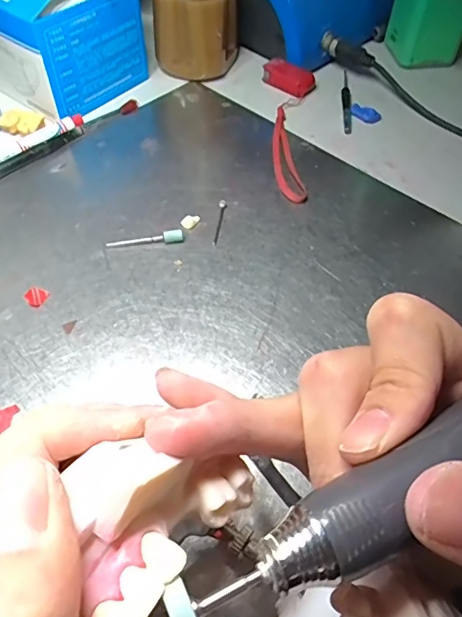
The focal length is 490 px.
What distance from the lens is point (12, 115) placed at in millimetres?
388

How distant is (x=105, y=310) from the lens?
28.3cm

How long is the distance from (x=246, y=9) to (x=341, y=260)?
0.281 metres

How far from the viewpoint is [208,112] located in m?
0.413

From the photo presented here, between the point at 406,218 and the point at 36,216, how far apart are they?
25.2 cm

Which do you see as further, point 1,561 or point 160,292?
point 160,292

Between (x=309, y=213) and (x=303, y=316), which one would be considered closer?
(x=303, y=316)

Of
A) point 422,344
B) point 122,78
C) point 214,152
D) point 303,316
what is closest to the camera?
point 422,344

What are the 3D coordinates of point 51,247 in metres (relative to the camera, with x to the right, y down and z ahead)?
(-0.115, -0.039, 0.313)

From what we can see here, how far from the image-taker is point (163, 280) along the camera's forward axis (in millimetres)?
297

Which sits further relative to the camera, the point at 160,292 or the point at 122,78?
the point at 122,78

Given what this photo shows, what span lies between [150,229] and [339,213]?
12.8 cm

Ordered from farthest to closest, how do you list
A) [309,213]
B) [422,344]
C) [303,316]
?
1. [309,213]
2. [303,316]
3. [422,344]

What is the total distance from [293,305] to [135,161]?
0.574 ft

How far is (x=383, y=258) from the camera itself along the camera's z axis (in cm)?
31.1

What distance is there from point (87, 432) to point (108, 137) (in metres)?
0.326

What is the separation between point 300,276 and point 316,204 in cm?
6.8

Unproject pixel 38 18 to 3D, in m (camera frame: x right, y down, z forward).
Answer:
(-0.133, -0.200, 0.339)

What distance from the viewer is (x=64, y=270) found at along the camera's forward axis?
30.1 cm

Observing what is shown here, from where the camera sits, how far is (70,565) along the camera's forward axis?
89mm

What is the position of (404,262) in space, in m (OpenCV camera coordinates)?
(0.109, -0.029, 0.308)

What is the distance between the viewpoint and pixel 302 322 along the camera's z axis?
28.0 centimetres

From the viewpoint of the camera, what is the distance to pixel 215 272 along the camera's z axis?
0.991ft
